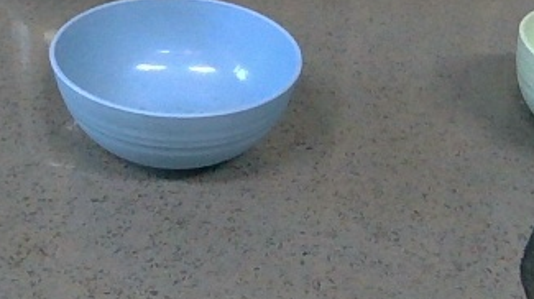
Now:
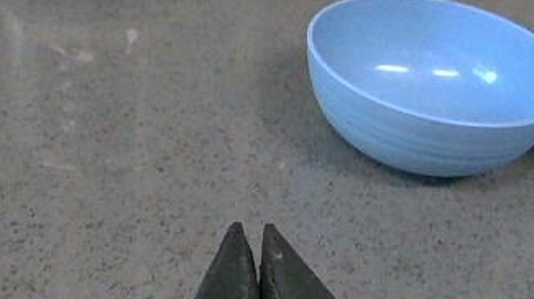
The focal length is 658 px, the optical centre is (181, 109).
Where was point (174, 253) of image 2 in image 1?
[173, 223]
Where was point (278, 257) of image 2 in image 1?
on the gripper
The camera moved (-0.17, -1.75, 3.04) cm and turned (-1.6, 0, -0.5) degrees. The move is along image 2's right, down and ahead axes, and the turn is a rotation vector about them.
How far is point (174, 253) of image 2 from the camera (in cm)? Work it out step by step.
In image 1: (173, 223)
Lens distortion: small
With the camera's turn undone = (173, 223) rotated by (1.6, 0, 0.5) degrees = (172, 204)
Parallax in y = 204 − 253 = -49 px
Pixels from centre = 204 − 109 = 95 px
Depth = (focal length × move down − pixels from centre × move ahead) ÷ parallax = (658 × (-1.75) − 95 × 3.04) ÷ (-49) = (-1151.5 − 288.8) ÷ (-49) = -1440.3 ÷ (-49) = 29.4 cm
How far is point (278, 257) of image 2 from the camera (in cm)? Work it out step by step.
In image 1: it moves with the camera, so can't triangulate
Depth ≈ 9.0 cm
